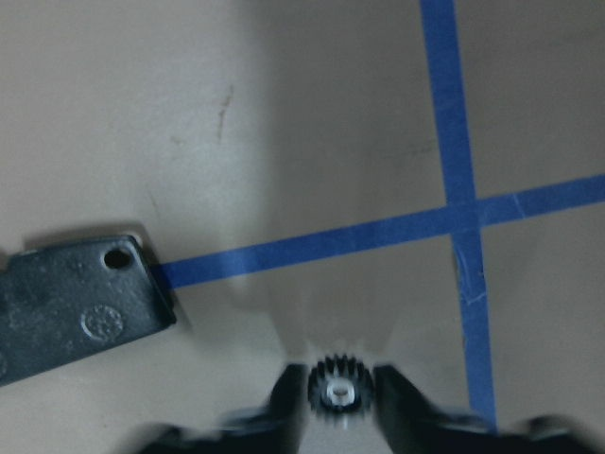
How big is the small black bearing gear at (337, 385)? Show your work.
Physical size: about 2.2 cm
Edges: (308, 388), (371, 382)
Apparent size = sqrt((371 - 308)^2 + (388 - 382)^2) = 63 px
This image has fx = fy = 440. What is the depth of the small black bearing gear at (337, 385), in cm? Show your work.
Distance = focal length * physical size / apparent size = 440 * 2.2 / 63 = 15.4 cm
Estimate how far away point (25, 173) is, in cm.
14.1
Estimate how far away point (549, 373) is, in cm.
17.2
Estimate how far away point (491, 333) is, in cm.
16.6
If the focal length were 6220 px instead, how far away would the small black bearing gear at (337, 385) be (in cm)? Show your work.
Distance = focal length * physical size / apparent size = 6220 * 2.2 / 63 = 217.2 cm
